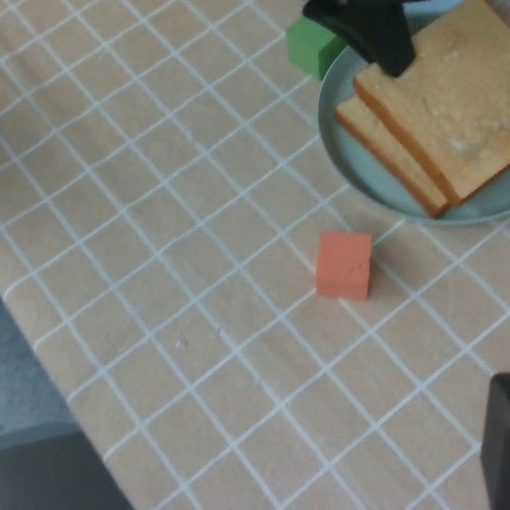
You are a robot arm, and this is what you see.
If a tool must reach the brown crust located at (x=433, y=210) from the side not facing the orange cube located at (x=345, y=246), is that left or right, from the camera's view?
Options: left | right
right
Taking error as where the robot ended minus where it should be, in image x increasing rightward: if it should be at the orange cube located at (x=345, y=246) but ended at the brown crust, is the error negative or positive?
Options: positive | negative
positive
